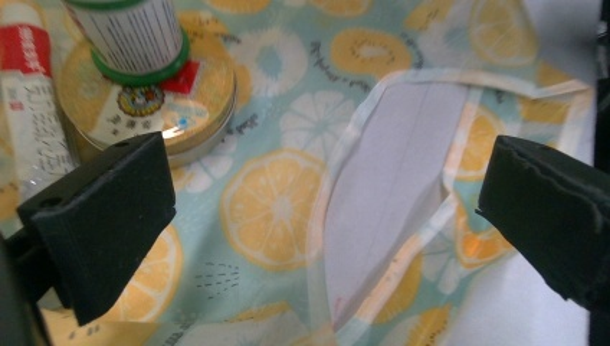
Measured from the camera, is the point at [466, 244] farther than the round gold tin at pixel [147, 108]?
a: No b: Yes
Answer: b
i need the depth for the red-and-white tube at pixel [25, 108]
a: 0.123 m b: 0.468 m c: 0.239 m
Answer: a
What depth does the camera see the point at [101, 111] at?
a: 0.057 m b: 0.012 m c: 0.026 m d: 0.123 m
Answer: d
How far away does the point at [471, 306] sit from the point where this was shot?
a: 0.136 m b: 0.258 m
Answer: a
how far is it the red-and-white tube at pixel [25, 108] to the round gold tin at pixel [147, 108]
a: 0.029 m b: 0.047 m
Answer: b
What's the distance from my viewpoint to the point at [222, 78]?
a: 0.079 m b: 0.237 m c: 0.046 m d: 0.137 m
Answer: d
